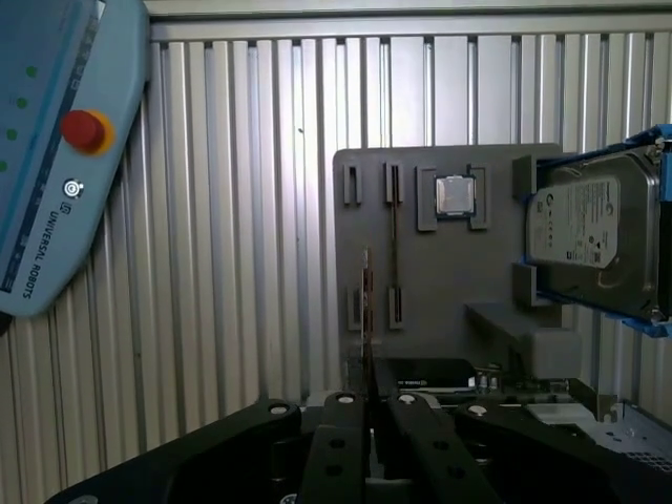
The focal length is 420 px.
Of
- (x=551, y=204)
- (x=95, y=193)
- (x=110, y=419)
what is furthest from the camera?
(x=110, y=419)

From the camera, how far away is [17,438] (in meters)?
0.40

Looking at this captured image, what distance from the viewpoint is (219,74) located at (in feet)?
1.21

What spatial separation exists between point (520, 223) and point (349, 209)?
153 mm

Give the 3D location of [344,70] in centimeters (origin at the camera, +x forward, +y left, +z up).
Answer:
(36.9, -0.7, 16.6)

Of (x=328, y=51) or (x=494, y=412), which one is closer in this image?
(x=494, y=412)

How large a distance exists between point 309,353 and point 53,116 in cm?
30.0

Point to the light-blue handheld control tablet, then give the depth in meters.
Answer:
(64,135), 0.323 meters

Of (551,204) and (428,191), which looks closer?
(551,204)

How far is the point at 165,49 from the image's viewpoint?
14.55 inches

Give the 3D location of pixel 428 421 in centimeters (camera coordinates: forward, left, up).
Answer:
(10.2, -2.3, -4.1)

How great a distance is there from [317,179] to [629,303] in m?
0.25

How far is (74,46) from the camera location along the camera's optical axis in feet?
1.11

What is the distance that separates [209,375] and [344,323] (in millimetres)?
138

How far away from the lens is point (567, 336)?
243mm

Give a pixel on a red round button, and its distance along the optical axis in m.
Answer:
(84, 129), 0.322 m

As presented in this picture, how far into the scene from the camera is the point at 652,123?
0.37m

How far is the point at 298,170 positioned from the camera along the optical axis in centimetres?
37.6

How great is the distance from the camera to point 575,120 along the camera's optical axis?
1.219 feet
